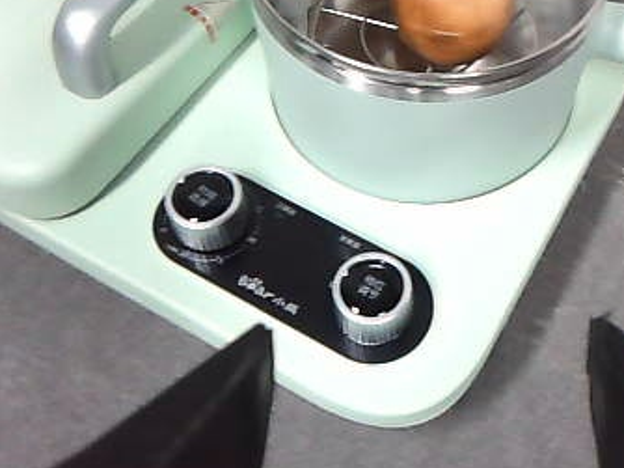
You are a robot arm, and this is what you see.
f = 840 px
From the lens, pixel (15,142) is about 38 centimeters away.
The distance between the camera and the small steamer at (433,125) comes out to 33 centimeters.
From where the picture was taken, pixel (28,383) is about 42 centimeters away.
In camera coordinates, pixel (295,194) has a depth of 39 centimeters.
The actual distance between pixel (28,383) and the small steamer at (433,125) is close to 23 centimeters.
Looking through the camera, pixel (479,194) is about 38 centimeters away.
The range from the camera to pixel (243,217) is 37 centimeters.
From where the picture was taken, pixel (380,394) is about 34 centimeters away.
